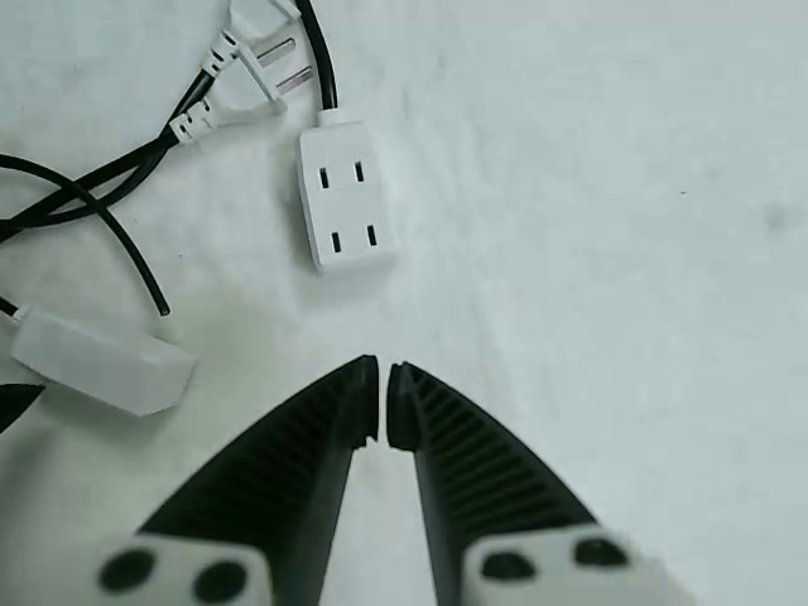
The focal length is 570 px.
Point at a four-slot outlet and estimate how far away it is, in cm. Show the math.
Position in the image: (342, 195)
Endpoints: (301, 196), (380, 179)
Span in the image = √((380 - 301)² + (196 - 179)²) = 81 px
Physical span ≈ 2.7 cm
Depth = focal length · physical span / span in the image = 570 · 2.7 / 81 = 19.0 cm
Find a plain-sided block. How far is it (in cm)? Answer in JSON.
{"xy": [100, 360], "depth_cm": 18.7}
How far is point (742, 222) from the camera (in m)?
0.213
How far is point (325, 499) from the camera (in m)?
0.101
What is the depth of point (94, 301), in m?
0.206
